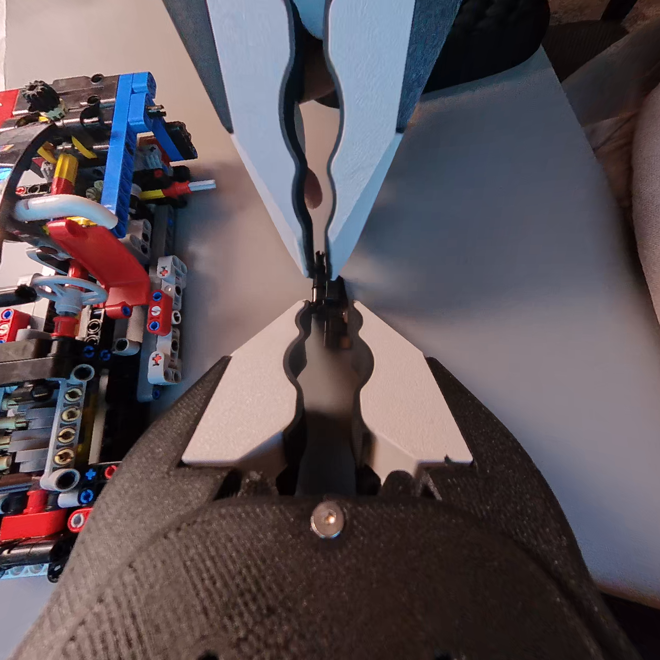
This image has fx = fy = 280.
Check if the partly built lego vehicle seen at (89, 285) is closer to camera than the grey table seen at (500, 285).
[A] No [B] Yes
[B]
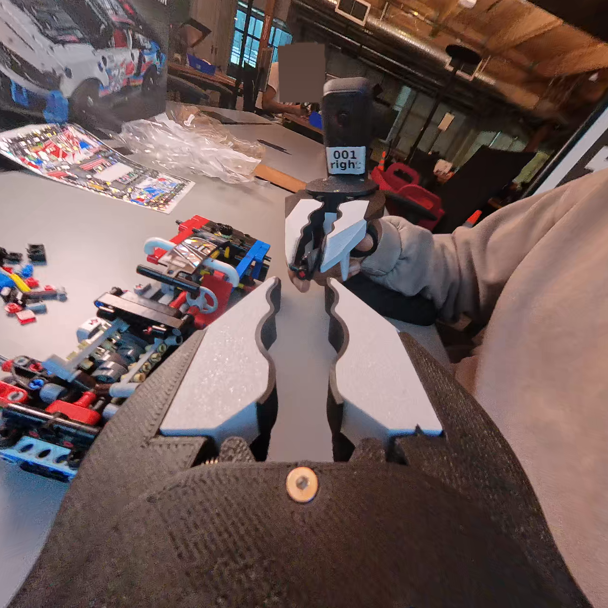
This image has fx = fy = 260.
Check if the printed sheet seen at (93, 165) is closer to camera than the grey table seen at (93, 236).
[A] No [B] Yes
[A]
